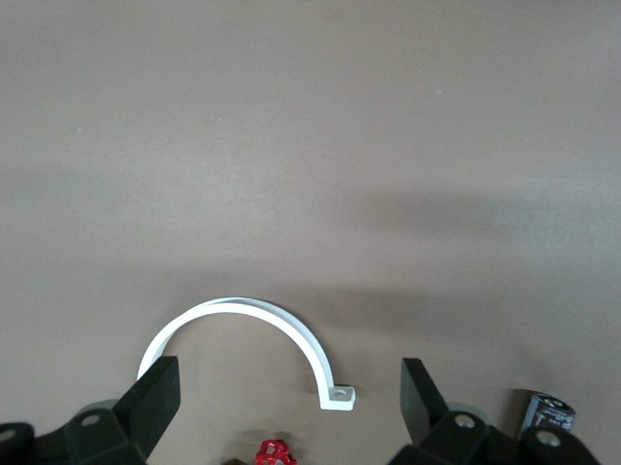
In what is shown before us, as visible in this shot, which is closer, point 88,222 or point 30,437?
point 30,437

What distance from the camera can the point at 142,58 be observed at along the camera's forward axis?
31.0 centimetres

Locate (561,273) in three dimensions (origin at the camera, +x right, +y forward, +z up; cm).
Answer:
(19.9, 30.0, -3.0)

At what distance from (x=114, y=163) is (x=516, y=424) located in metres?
0.41

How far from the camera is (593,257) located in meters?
0.30

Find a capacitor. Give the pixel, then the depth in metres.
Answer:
(543, 415), 0.286 metres

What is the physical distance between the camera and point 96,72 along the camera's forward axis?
31.3cm

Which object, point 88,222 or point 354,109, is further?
point 88,222

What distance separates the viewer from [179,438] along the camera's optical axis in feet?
1.11

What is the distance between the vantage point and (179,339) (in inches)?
12.92

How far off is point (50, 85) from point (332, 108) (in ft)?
0.79

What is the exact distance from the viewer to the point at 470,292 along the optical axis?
30.7 cm

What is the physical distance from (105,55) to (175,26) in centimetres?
6.5

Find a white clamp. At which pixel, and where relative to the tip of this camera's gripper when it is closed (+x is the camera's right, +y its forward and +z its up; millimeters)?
[303,337], offset (2, 132, -17)

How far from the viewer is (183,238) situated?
1.051ft

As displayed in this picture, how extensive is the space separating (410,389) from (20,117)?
37.7 centimetres

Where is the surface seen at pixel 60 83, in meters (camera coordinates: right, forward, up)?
(-0.215, 0.316, 0.130)

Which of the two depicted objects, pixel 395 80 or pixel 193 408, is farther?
pixel 193 408

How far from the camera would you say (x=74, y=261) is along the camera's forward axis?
0.33m
